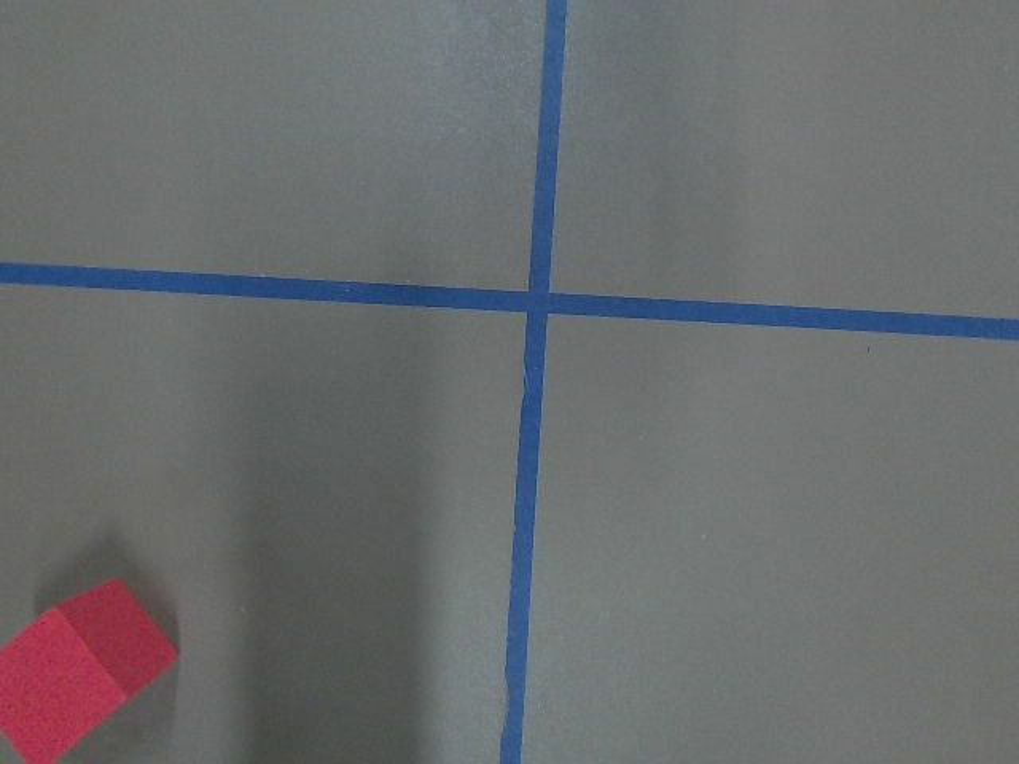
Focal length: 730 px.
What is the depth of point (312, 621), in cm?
34.9
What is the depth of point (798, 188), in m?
0.349
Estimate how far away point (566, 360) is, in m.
0.349
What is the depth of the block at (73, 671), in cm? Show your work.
Actual size ≈ 4.9 cm
Opposite edges: (34, 623), (108, 714)
Size in pixels = sqrt((108 - 34)^2 + (714 - 623)^2) = 117 px
Distance from the camera = focal length * actual size / size in pixels = 730 * 4.9 / 117 = 30.6 cm
